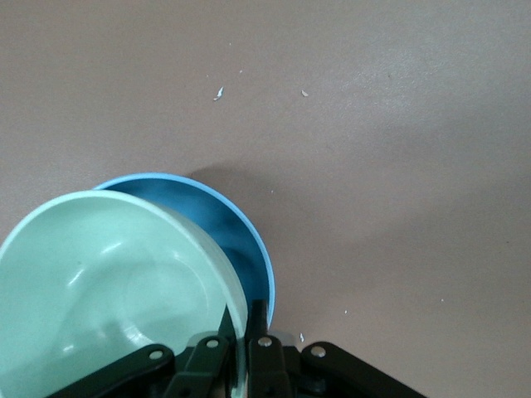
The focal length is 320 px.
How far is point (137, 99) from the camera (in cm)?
22.1
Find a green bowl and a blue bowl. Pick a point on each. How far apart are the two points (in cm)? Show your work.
Green bowl: at (108, 289), depth ~ 18.6 cm
Blue bowl: at (236, 241), depth ~ 21.9 cm
Gap across the image ~ 7.6 cm
Depth gap = 21.9 - 18.6 = 3.3 cm
Total distance = sqrt(gap across the image**2 + depth gap**2) = sqrt(7.6**2 + 3.3**2) = 8.3 cm
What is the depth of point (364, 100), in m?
0.219
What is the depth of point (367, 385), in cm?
9.2
